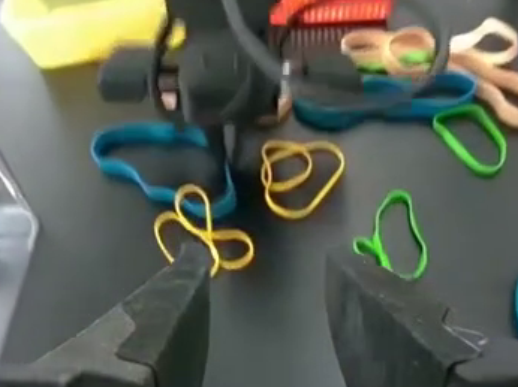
| the yellow basket near column 98, row 12 sideways distance from gripper | 13.8 cm to the left |
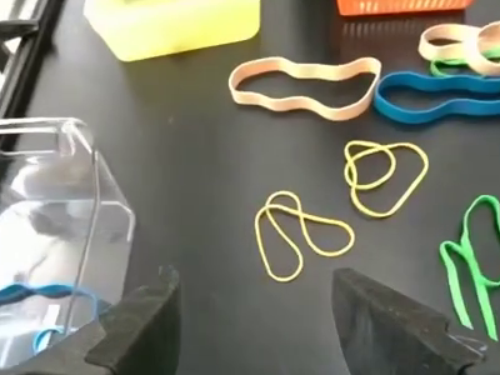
| the orange basket near column 381, row 3 sideways distance from gripper | 15.4 cm to the right |
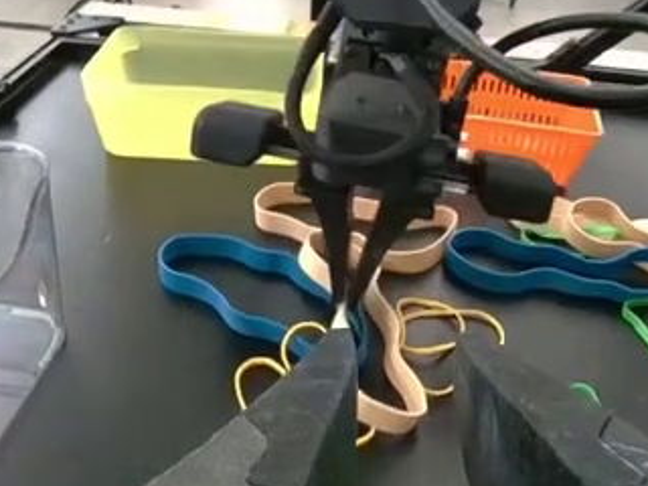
| the orange basket near column 525, row 126 sideways distance from gripper | 12.5 cm to the right |
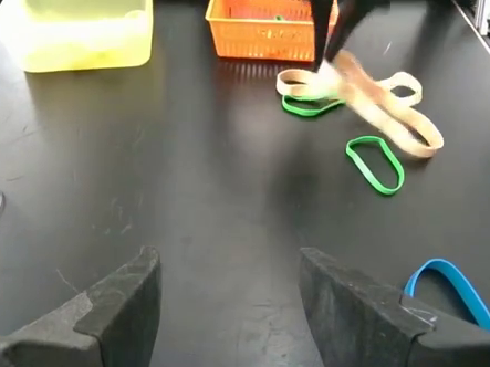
| the orange basket near column 260, row 25 sideways distance from gripper | 6.0 cm to the right |
